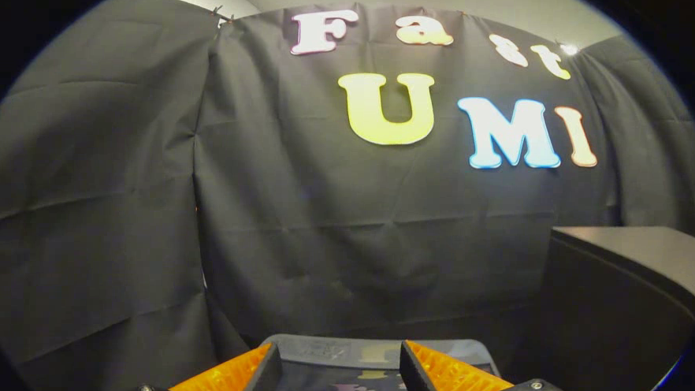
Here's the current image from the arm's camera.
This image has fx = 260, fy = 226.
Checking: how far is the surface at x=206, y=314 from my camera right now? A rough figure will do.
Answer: Somewhere near 61 centimeters.
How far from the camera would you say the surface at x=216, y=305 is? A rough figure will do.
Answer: Roughly 68 centimeters from the viewpoint.
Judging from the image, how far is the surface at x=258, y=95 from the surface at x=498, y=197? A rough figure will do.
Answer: About 88 centimeters.
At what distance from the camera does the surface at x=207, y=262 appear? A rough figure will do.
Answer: The surface at x=207, y=262 sits about 70 centimeters away.
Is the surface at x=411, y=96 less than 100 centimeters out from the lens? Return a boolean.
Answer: True
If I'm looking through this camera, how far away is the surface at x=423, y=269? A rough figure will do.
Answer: I'd estimate 77 centimeters.
